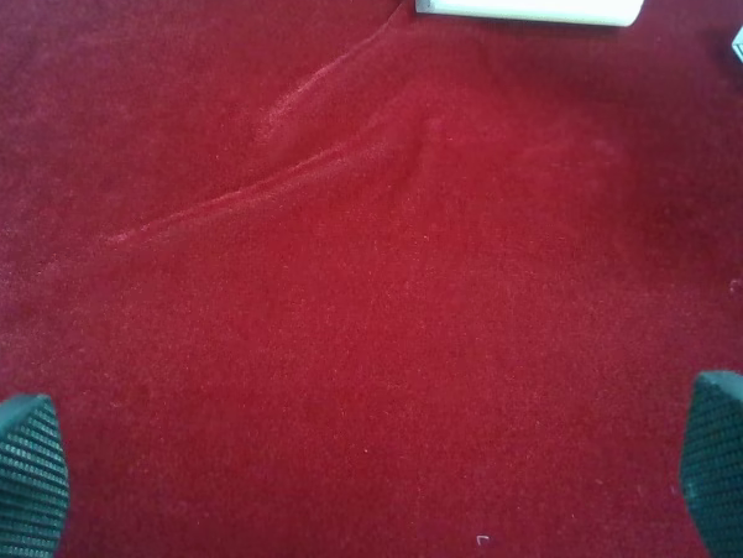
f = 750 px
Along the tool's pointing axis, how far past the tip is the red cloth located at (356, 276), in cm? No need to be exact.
about 28 centimetres
